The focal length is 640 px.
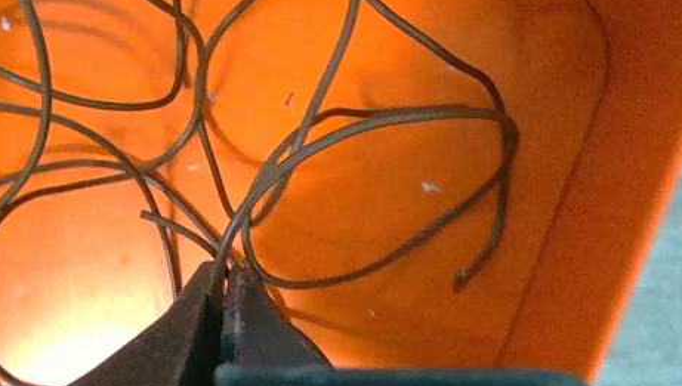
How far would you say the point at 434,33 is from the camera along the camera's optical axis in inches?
5.94

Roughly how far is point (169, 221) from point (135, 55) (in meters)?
0.043

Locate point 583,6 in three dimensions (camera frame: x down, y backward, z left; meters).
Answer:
(-0.041, -0.148, -0.052)

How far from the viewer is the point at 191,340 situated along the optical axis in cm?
9.2

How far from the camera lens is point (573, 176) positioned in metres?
0.152

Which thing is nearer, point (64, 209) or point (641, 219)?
point (641, 219)

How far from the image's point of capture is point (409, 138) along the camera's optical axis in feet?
0.506

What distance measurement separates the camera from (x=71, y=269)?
0.166 metres

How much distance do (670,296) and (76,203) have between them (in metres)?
0.148

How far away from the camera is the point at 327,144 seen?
15.4cm

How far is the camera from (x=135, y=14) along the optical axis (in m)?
0.156

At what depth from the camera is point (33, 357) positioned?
170mm

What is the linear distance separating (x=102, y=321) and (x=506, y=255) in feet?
0.346

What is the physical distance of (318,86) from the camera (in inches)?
5.96

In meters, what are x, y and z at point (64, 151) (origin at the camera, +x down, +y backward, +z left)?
(-0.011, -0.162, 0.073)

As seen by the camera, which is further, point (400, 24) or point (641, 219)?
point (400, 24)

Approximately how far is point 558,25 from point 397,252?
0.204 feet

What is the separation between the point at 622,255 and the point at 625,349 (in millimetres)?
68

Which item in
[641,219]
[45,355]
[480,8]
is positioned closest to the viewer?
[641,219]

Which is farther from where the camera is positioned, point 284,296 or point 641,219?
point 284,296

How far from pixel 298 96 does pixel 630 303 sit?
0.302 feet

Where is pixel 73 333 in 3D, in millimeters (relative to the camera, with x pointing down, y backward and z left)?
(39, -168, 74)

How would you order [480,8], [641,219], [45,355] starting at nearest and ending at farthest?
[641,219], [480,8], [45,355]
